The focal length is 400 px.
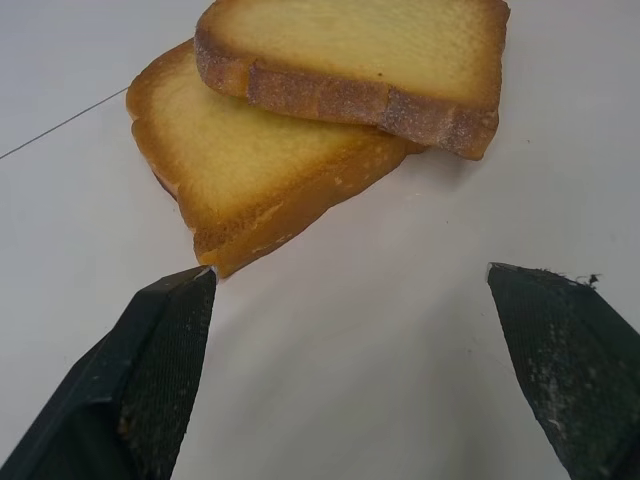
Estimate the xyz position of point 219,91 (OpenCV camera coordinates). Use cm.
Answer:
(-4.2, -6.2, 16.3)

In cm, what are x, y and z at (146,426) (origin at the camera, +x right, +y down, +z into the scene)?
(-2.8, 3.0, 6.3)

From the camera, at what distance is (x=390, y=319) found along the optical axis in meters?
0.136

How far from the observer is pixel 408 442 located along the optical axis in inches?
4.51

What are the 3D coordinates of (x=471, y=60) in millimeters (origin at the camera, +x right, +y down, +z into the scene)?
(57, -69, 149)

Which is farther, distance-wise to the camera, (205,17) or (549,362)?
(205,17)

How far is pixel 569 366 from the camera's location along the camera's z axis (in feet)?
0.231

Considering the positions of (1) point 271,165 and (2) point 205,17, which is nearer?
(1) point 271,165

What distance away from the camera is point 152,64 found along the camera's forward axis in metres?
0.208

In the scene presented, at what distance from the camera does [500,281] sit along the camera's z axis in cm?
9.7

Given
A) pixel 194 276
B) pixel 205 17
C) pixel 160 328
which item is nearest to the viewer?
pixel 160 328

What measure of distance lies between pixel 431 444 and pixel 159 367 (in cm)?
8.3

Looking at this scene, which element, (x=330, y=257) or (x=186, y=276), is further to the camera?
(x=330, y=257)

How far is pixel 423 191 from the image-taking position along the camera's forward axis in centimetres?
16.0

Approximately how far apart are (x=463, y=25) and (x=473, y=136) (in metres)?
0.059

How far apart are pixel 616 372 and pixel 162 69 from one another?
0.219m

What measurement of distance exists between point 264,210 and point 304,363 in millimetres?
56

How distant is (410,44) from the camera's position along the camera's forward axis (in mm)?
156

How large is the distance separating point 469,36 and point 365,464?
0.160 metres

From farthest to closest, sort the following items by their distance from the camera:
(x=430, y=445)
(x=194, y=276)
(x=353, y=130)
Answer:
(x=353, y=130)
(x=430, y=445)
(x=194, y=276)

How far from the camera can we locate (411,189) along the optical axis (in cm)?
16.1

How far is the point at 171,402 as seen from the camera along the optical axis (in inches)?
2.84
